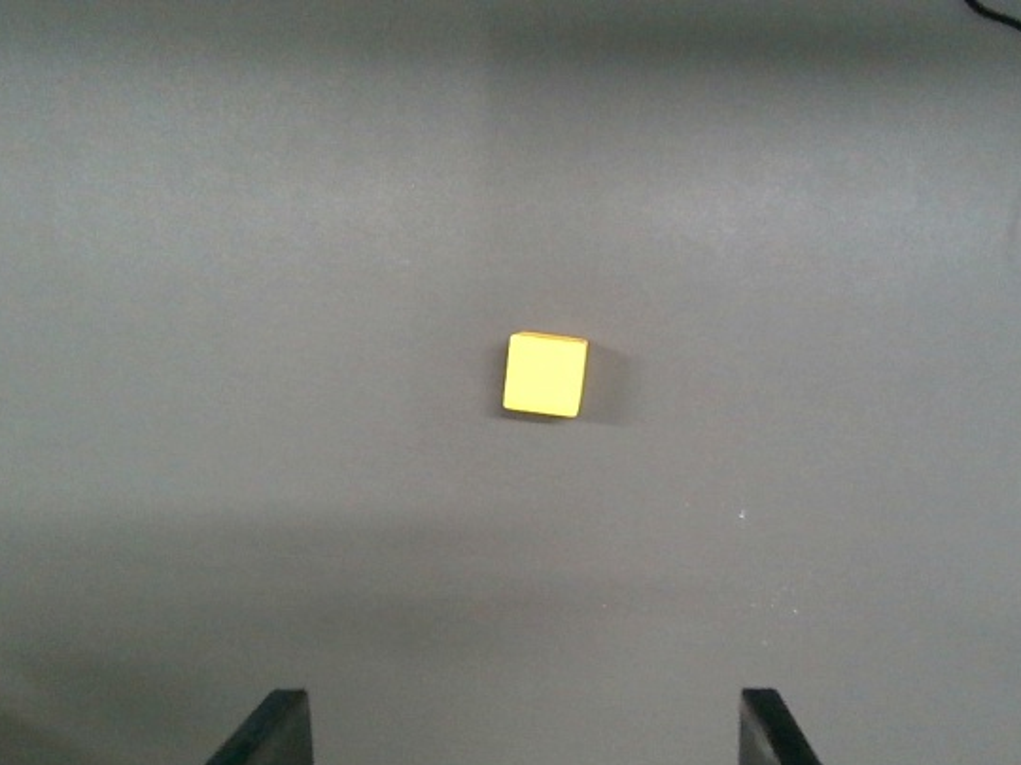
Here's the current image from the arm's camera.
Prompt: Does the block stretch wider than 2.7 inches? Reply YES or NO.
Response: NO

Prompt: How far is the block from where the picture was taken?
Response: roughly 19.5 inches

